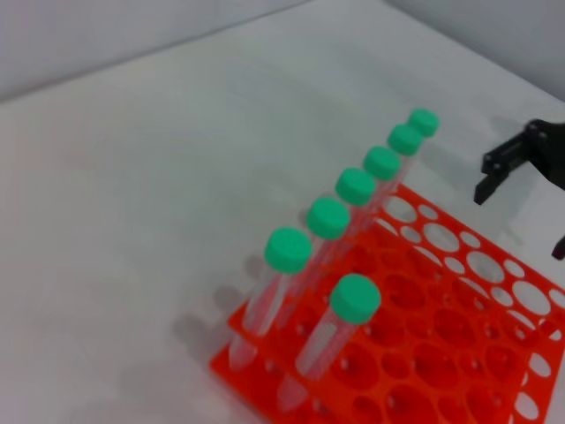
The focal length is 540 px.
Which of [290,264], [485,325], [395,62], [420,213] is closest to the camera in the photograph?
[290,264]

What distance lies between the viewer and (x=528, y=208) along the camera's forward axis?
0.56 meters

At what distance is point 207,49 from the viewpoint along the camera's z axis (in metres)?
0.59

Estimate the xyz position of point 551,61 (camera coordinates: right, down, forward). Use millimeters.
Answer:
(404, -225, 798)

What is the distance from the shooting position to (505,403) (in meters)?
0.31

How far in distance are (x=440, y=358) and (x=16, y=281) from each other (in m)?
0.26

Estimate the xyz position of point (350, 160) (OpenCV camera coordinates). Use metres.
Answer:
(0.072, -0.053, 0.527)

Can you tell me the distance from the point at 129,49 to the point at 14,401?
1.161 ft

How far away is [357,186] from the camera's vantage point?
11.67 inches

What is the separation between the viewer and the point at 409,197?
16.46 inches

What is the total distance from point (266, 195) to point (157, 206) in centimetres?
9.4

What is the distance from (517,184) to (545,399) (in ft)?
1.07

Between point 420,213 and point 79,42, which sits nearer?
point 420,213

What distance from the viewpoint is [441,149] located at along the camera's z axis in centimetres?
59.5

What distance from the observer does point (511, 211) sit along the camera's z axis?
0.55 m

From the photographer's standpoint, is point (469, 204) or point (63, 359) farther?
point (469, 204)

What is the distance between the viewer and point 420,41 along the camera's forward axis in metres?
0.80

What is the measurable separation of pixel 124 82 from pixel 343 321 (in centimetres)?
35.5

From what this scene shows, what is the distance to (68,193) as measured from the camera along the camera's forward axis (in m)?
0.39

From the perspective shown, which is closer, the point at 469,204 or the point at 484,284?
the point at 484,284

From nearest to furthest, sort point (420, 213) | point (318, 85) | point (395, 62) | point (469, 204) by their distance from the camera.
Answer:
point (420, 213), point (469, 204), point (318, 85), point (395, 62)

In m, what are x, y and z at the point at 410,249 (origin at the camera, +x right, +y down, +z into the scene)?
(0.094, 0.025, 0.377)

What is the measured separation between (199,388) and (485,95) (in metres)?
0.59
